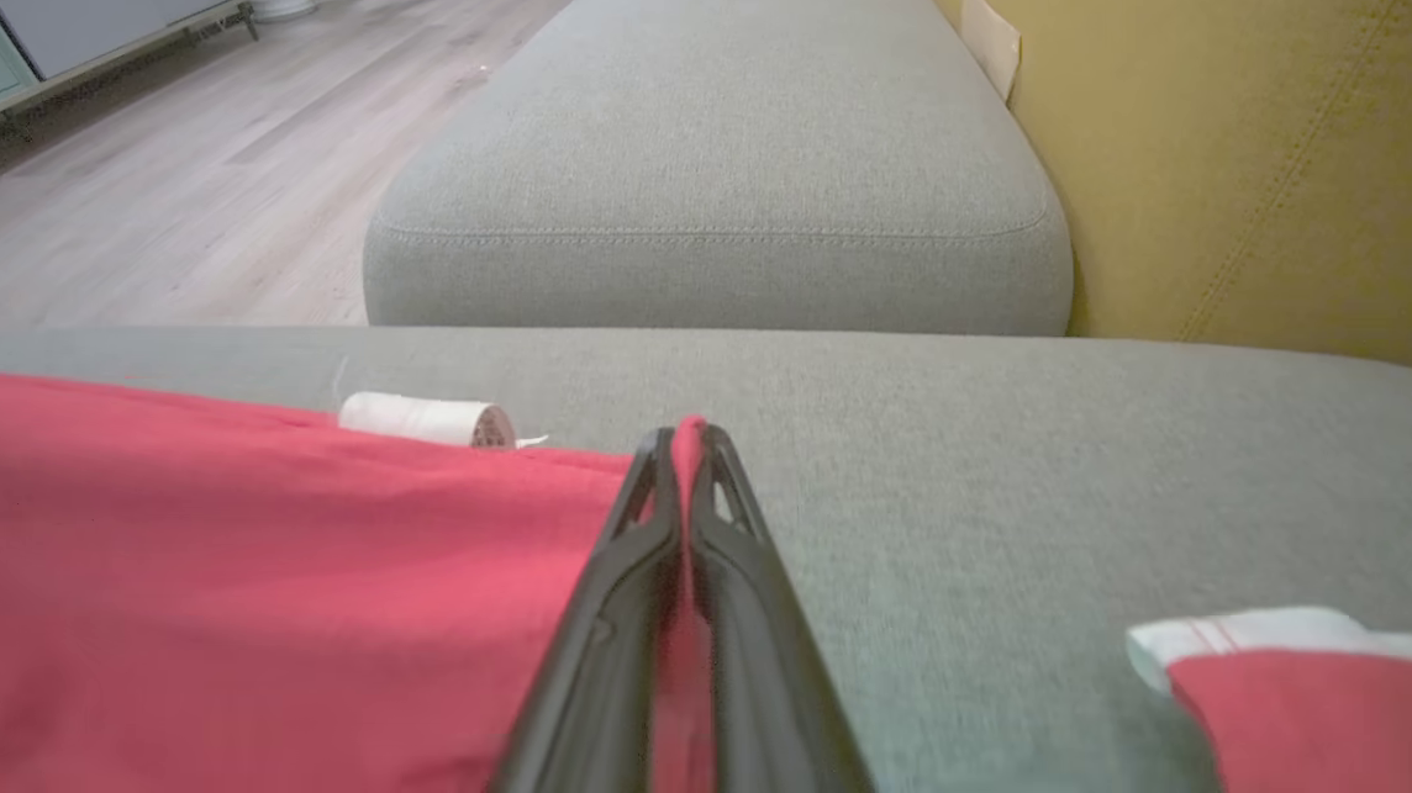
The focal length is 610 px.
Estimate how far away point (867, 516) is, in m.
0.198
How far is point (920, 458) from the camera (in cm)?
21.7
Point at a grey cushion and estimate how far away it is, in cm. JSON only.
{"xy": [735, 159], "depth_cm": 45.0}
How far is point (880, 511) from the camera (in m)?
0.199
